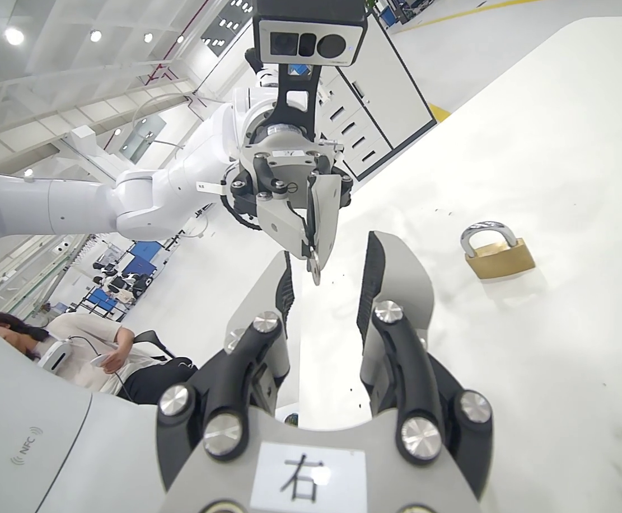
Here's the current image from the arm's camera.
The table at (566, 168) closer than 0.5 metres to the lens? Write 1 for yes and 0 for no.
1
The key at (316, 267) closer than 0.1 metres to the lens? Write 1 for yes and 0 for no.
0
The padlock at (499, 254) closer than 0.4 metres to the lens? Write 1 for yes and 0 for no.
1
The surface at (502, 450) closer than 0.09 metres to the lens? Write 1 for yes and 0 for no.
0
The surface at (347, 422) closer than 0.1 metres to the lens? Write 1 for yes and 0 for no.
0
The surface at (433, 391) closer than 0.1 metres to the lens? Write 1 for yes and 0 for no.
1
